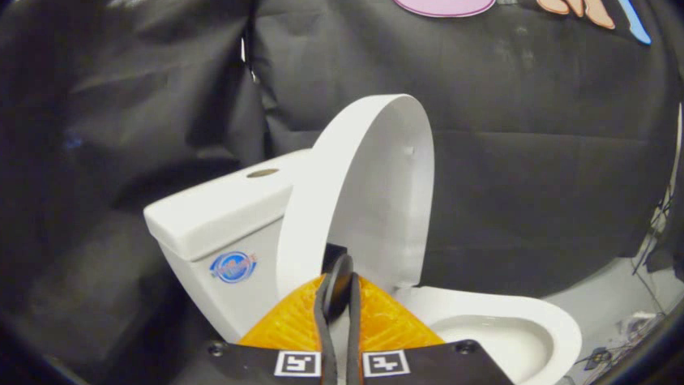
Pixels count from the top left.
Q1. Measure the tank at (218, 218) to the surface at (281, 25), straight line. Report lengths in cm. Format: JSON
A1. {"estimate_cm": 60}

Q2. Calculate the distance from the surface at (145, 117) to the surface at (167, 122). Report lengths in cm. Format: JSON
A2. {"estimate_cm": 4}

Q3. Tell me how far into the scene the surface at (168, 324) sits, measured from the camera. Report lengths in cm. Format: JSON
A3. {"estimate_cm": 30}

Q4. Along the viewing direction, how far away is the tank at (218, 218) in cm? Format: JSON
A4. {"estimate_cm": 20}

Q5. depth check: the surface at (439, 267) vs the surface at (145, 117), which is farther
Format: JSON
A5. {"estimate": "surface at (439, 267)"}

